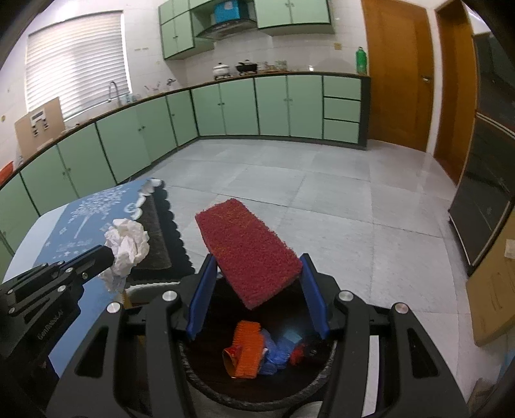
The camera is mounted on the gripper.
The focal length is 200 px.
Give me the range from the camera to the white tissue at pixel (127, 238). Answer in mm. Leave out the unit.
130

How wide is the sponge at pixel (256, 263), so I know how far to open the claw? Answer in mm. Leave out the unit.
39

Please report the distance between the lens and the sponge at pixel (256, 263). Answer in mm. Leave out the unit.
110

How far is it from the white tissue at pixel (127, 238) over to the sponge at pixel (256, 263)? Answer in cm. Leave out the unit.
10.4

